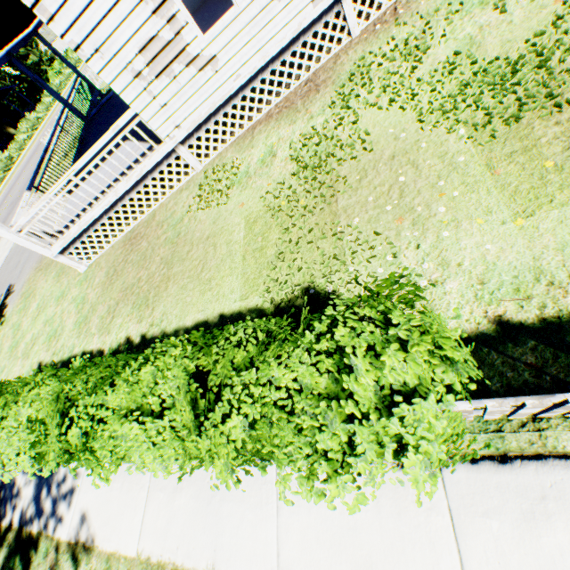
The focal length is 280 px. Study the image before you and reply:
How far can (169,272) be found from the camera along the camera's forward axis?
259 inches

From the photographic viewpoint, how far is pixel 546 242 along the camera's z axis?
3.07 metres

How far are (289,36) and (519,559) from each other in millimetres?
8785

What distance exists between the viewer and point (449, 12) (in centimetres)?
538

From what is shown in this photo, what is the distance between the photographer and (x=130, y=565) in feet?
12.6

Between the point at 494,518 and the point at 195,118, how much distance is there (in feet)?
28.0

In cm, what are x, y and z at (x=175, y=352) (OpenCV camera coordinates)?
(-109, 67, 285)

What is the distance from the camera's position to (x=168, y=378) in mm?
2750

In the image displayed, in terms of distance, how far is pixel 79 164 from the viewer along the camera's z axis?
22.9ft

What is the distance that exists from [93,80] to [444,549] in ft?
107

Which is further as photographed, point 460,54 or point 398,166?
point 460,54

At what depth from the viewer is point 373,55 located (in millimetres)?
6008

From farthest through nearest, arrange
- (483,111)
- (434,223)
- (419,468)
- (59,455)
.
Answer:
(483,111)
(434,223)
(59,455)
(419,468)

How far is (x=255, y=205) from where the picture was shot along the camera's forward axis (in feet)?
19.6

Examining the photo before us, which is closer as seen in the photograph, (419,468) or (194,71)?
(419,468)

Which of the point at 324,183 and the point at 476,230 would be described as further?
the point at 324,183

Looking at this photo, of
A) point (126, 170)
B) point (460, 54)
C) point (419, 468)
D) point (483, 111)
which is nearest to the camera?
point (419, 468)

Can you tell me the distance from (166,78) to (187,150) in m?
1.62

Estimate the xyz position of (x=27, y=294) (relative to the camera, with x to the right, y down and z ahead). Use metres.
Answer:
(-9.96, 0.36, 11.01)

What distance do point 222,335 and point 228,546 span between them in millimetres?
2617

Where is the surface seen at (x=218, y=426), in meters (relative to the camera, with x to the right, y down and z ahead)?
(-0.50, 1.07, 2.17)

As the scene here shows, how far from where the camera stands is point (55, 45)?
75.6 m

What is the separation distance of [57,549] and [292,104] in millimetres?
9779
